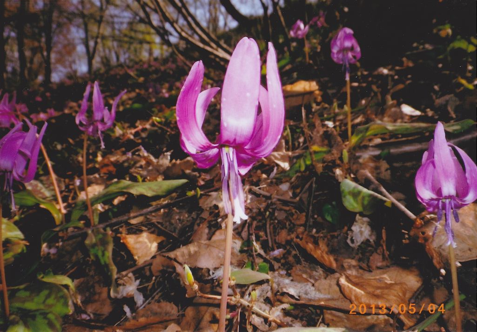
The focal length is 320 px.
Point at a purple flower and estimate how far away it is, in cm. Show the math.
Position in the image: (234, 119)
Opposite edges: (226, 212), (246, 37)
Span in the image = √((246 − 226)² + (212 − 37)²) = 176 px
Real span ≈ 6.7 cm
Distance = focal length × real span ÷ span in the image = 320 × 6.7 ÷ 176 = 12.2 cm
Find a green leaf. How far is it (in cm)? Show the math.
Position in the image: (129, 189)
Opposite edges: (73, 209), (185, 179)
Span in the image = √((185 − 73)² + (209 − 179)²) = 116 px
Real span ≈ 9.8 cm
Distance = focal length × real span ÷ span in the image = 320 × 9.8 ÷ 116 = 27.0 cm
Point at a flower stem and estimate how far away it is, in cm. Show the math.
Position in the image: (86, 180)
Opposite edges: (84, 134), (91, 226)
Span in the image = √((91 − 84)² + (226 − 134)²) = 92 px
Real span ≈ 7.7 cm
Distance = focal length × real span ÷ span in the image = 320 × 7.7 ÷ 92 = 26.8 cm
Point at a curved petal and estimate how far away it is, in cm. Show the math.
Position in the image: (271, 109)
Opposite edges: (265, 156), (271, 43)
Span in the image = √((271 − 265)² + (156 − 43)²) = 113 px
Real span ≈ 4.3 cm
Distance = focal length × real span ÷ span in the image = 320 × 4.3 ÷ 113 = 12.2 cm
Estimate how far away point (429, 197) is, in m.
0.15
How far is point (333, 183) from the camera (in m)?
0.27
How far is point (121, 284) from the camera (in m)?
0.22
